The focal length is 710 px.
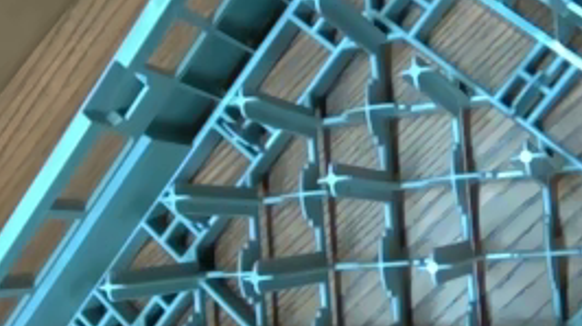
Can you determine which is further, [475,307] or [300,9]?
[300,9]

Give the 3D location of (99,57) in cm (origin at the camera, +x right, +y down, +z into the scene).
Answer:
(-12.0, -6.5, 44.6)

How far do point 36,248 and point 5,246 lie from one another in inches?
1.22

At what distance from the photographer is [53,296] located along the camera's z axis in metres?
0.388

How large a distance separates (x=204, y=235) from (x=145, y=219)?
0.039 metres

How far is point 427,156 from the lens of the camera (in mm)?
360

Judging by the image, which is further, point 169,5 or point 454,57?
point 454,57

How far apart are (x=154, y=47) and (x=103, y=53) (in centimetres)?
13.2

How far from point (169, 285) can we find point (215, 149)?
80 millimetres

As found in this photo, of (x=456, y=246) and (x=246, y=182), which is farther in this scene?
(x=246, y=182)

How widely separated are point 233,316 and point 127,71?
5.80 inches

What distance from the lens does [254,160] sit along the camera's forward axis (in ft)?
1.267

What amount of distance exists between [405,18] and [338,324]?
0.163m

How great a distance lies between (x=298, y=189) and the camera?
38.8 cm

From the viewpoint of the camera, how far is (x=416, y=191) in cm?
36.3

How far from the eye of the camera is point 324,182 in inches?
13.52

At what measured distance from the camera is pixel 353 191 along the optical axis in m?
0.349

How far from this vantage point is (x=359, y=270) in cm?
37.0

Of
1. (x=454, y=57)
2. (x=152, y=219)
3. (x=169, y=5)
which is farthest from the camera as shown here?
(x=152, y=219)

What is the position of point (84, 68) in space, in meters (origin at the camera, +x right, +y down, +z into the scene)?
(-0.131, -0.059, 0.450)

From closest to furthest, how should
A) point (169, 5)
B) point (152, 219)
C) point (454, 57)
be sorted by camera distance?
point (169, 5)
point (454, 57)
point (152, 219)

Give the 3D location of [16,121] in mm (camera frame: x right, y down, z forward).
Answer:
(-183, -27, 469)

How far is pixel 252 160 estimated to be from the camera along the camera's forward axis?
1.276 feet
